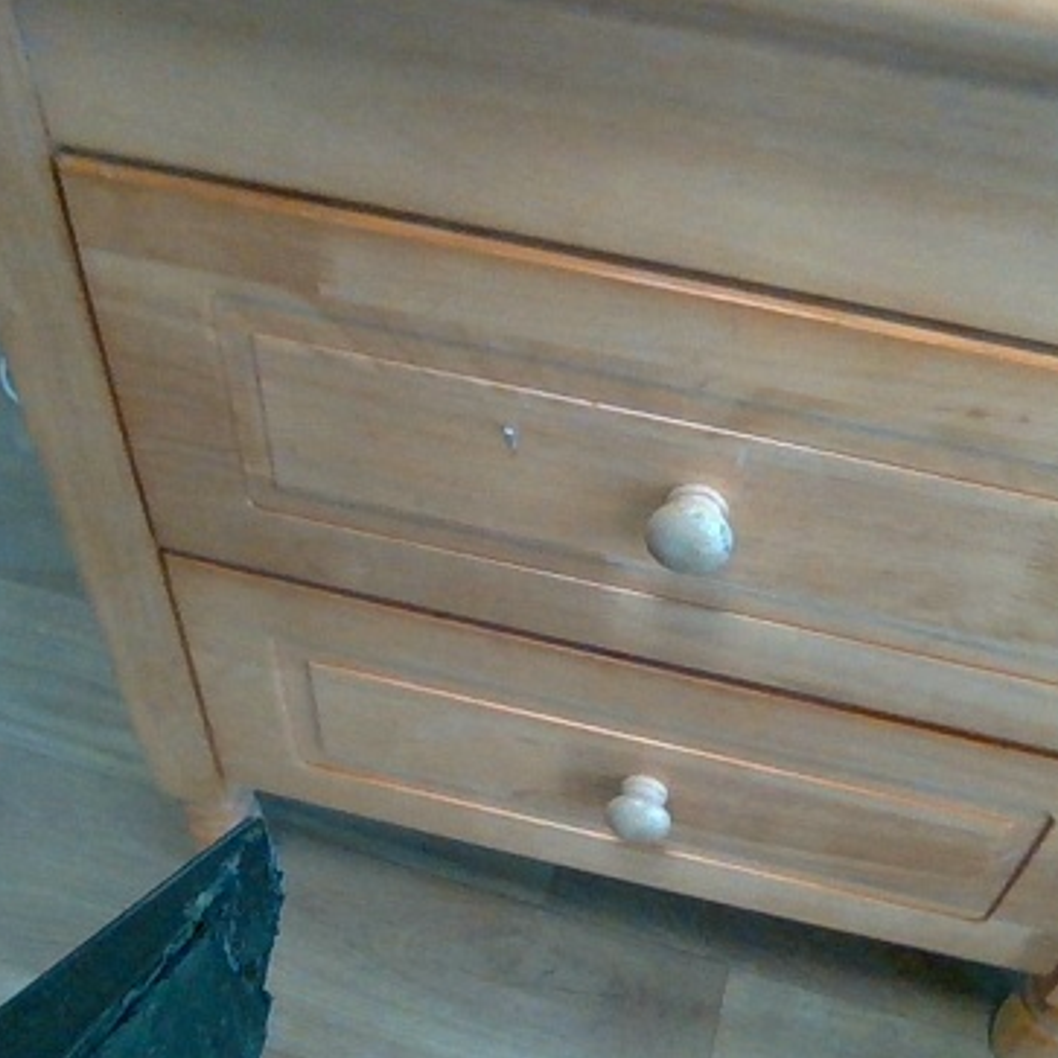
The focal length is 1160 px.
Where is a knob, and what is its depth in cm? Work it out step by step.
Position in the image: (689, 531)
Endpoints: (689, 485), (689, 572)
Size in the image = 572 - 485 = 87 px
Physical size ≈ 2.5 cm
Distance from the camera = focal length · physical size / size in the image = 1160 · 2.5 / 87 = 33.3 cm
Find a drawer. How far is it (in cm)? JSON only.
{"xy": [424, 721], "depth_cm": 45.2}
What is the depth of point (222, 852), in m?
0.090
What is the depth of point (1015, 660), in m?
0.361
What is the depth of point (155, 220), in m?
0.310
